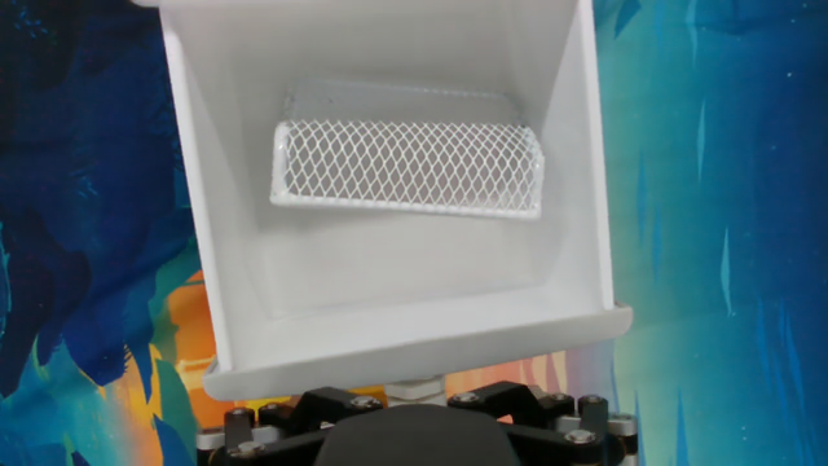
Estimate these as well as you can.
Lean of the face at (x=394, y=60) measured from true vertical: 68 degrees
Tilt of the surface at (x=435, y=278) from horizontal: 5 degrees
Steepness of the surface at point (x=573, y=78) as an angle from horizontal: 81 degrees
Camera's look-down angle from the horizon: 81 degrees
